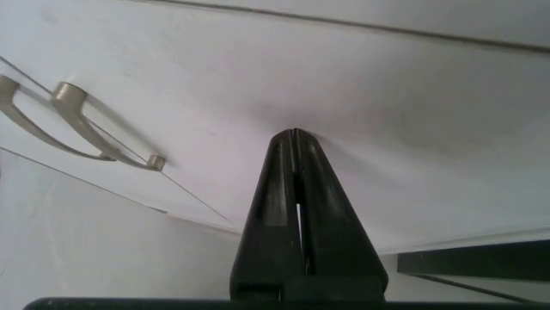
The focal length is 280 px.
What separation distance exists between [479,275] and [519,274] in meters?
0.10

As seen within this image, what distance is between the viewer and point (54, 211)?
1058 mm

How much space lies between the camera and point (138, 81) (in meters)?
0.16

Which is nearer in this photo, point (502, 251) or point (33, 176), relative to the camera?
point (502, 251)

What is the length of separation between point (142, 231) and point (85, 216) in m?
0.24

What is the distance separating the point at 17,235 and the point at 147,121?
123.9 cm

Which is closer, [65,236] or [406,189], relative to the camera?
[406,189]

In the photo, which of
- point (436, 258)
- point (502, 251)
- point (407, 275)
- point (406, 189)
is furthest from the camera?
point (407, 275)

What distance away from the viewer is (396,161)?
16.7 centimetres

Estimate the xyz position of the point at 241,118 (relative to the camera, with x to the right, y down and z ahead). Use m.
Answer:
(-0.019, -0.021, 0.168)

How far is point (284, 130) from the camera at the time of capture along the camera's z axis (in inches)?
6.35

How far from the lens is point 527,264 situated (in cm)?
37.9

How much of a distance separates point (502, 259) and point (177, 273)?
2.864 ft

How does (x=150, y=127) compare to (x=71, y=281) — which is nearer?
(x=150, y=127)

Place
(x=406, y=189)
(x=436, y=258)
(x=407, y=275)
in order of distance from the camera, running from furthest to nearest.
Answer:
(x=407, y=275), (x=436, y=258), (x=406, y=189)

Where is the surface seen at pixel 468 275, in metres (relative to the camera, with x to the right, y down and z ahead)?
(0.358, 0.223, 0.504)

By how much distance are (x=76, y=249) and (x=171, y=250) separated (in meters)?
0.36

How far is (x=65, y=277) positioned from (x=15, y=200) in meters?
0.41

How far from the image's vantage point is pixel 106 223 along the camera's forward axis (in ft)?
3.34

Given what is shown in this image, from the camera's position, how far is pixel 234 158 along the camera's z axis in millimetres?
234

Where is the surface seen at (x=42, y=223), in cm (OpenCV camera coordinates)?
(-86.8, 26.5, 104.3)

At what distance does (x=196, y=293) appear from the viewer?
89.9 centimetres

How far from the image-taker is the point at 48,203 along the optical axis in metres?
1.07
